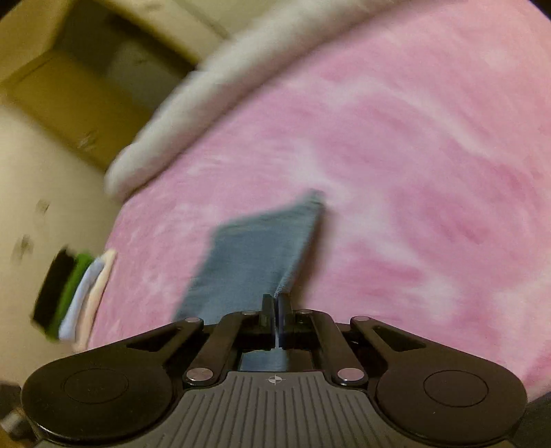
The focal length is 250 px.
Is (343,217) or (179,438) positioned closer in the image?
(179,438)

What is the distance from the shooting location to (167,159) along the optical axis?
0.670m

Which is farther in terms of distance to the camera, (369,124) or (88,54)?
(88,54)

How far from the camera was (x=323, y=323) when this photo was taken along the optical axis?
0.286 feet

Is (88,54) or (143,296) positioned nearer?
(143,296)

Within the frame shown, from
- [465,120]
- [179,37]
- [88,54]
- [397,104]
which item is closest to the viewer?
[465,120]

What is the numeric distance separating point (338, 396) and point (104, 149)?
2.147m

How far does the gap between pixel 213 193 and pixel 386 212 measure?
0.254 m

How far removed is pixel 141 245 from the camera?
503 millimetres

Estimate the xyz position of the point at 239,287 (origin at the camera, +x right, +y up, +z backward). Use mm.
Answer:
(-25, -38, -191)

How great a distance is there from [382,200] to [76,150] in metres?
2.127

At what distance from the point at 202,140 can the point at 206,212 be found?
0.280 meters

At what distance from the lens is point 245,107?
451 mm

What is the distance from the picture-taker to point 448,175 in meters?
0.136

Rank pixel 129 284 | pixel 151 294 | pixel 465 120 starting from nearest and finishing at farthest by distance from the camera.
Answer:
pixel 465 120
pixel 151 294
pixel 129 284

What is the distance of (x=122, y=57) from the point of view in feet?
6.401

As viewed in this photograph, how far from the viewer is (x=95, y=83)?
157.5 cm

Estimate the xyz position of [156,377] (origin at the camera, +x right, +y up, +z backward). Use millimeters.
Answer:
(-29, -34, -52)

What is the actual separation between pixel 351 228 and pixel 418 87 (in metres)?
0.161

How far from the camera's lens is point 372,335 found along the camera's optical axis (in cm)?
7.4

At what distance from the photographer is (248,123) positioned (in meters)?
0.395

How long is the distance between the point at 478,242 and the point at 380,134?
5.01 inches

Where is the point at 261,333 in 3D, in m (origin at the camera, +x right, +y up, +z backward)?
(-0.004, -0.035, -0.090)
